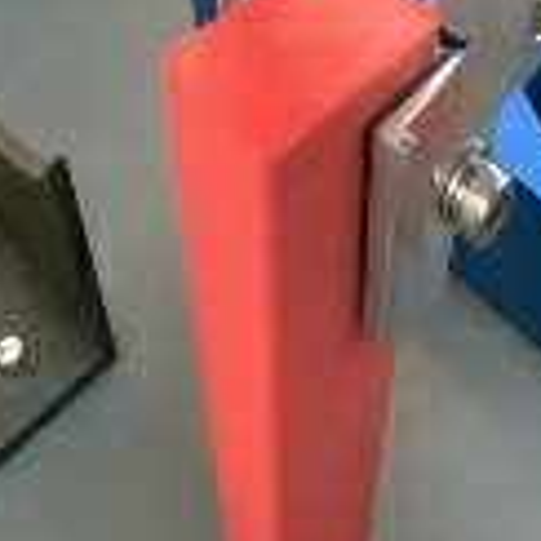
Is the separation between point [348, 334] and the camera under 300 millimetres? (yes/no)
Yes

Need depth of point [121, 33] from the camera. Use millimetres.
I'd estimate 391 millimetres.

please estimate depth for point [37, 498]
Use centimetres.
The camera is 24.3 centimetres from point [37, 498].

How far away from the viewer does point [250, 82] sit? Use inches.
It's about 4.5 inches away.

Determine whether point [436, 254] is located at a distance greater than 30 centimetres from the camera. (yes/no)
No

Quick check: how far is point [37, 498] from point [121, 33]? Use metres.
Around 0.215 metres.

